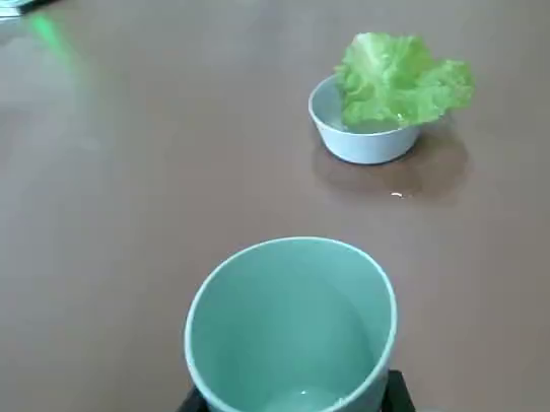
If a spotlight crossed the photo starting at the left edge, would it light the ruffled bright green lettuce before or after lighting the centre? Answer: after
If the camera pans steadily, which direction, right or left, keeps the ruffled bright green lettuce in view the longest? Answer: right
